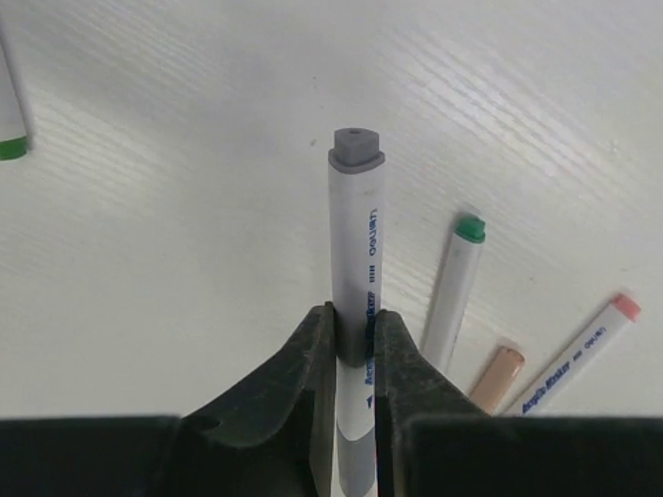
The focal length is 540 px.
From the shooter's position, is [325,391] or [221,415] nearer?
[221,415]

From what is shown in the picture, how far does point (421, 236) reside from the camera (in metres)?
0.214

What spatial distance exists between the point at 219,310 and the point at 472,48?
137 mm

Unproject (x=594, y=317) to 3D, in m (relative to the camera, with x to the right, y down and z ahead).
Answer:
(0.121, 0.032, 0.237)

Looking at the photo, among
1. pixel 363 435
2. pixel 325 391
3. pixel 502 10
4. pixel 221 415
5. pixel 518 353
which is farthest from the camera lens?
pixel 518 353

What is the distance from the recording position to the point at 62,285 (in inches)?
8.30

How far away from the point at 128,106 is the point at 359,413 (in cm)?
12.6

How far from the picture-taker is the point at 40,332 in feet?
0.716

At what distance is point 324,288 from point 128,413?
0.102 m

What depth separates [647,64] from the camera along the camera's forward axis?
0.192 metres

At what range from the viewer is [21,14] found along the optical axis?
0.174 metres

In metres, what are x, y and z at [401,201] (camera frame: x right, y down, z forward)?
(0.027, -0.018, 0.207)

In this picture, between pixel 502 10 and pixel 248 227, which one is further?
pixel 248 227

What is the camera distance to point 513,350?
24.0cm

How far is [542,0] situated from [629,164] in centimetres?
7.5

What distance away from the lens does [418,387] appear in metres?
0.088

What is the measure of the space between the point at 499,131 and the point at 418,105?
0.033 meters

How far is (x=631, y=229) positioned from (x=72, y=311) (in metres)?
0.230

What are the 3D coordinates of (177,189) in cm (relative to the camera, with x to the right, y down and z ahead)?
(-5.5, -2.1, 19.9)

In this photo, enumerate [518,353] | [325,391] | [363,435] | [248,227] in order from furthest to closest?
[518,353] > [248,227] > [363,435] > [325,391]

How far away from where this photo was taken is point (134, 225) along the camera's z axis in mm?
203

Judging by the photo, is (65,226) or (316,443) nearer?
(316,443)

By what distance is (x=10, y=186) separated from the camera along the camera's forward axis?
195 mm
